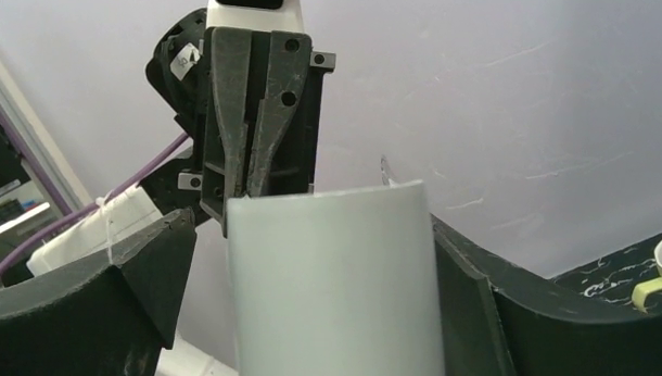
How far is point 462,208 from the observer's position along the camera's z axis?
2.473 ft

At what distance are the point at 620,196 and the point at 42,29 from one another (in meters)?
0.921

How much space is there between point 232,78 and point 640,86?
0.684m

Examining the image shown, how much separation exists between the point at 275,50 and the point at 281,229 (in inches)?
7.13

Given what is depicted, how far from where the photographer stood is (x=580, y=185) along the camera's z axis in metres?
0.738

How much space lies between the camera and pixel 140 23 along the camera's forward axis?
67.3cm

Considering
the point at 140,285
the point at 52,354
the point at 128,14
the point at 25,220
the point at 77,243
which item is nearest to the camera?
the point at 52,354

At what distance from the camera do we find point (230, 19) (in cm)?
26.8

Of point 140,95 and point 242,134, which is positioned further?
point 140,95

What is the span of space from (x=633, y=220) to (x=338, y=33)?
54.6 centimetres

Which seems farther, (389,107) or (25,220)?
(25,220)

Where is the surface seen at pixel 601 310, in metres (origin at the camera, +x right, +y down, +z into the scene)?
(0.038, 0.017, 0.066)

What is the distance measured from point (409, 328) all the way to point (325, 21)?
63.7cm

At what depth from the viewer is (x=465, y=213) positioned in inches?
29.78

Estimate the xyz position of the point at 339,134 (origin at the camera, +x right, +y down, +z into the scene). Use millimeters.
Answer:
(12, -83, 720)

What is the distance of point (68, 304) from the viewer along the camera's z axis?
7.7 centimetres

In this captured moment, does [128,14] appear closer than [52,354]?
No

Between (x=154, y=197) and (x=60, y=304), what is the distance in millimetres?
325

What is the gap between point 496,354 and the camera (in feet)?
0.253

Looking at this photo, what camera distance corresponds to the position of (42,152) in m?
0.711

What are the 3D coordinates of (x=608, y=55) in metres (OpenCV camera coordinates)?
(0.403, -0.192, 0.678)

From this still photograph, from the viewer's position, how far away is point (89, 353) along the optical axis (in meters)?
0.082

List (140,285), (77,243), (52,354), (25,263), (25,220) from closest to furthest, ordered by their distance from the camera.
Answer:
(52,354), (140,285), (77,243), (25,263), (25,220)
